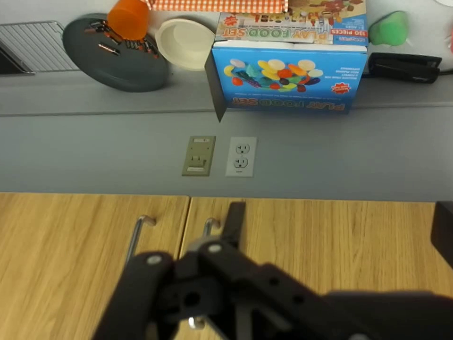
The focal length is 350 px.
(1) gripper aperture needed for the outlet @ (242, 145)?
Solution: about 6.6cm
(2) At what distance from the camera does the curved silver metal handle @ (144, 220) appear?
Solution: about 37.8cm
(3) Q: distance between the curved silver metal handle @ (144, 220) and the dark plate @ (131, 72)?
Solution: about 68.7cm
